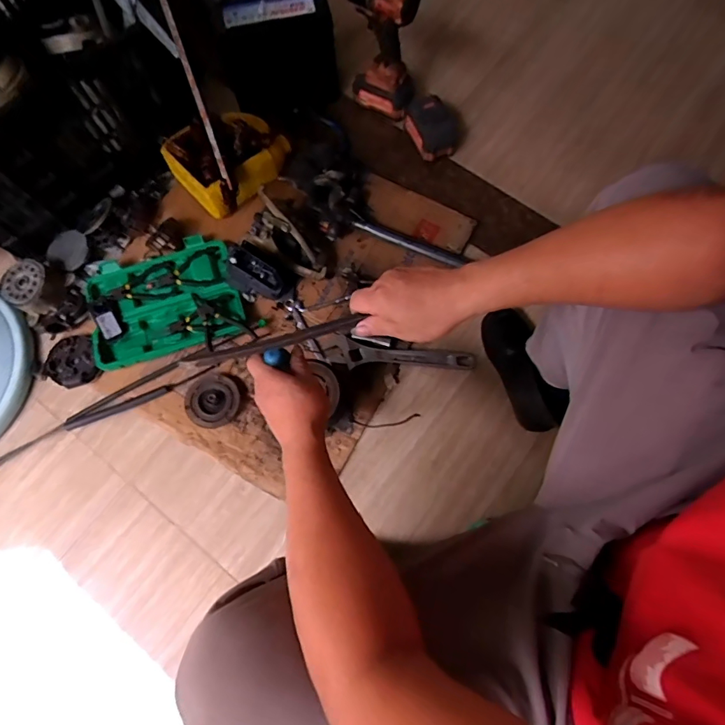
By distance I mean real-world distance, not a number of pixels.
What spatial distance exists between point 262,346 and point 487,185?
0.83m

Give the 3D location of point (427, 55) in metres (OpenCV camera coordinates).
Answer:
(0.186, -0.876, 1.250)

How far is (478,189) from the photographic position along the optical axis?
3.401 feet

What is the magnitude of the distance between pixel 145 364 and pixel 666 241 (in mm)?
861

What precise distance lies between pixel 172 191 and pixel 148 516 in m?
0.68

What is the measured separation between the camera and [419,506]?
2.681ft

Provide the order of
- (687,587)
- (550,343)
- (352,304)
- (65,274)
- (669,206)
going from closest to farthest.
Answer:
(687,587), (669,206), (352,304), (550,343), (65,274)

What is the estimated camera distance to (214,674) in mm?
341

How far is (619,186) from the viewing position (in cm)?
47.5

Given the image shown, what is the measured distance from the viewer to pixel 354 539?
381mm

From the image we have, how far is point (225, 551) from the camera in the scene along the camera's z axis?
31.69 inches

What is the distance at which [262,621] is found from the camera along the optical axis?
364mm

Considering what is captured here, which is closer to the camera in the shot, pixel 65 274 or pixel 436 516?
pixel 436 516

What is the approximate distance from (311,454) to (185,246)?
0.68 meters

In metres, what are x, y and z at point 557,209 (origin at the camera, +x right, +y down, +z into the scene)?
(0.531, -0.415, 1.193)

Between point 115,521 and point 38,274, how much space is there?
51.2 cm

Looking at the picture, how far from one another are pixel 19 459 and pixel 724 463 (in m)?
1.11

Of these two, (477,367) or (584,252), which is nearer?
(584,252)

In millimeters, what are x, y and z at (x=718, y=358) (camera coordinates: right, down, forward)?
(332, -3, 409)

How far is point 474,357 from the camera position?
888mm

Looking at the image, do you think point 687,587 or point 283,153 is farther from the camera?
point 283,153

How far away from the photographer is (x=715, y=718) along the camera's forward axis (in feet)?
0.63

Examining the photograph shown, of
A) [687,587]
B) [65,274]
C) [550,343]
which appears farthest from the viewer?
[65,274]
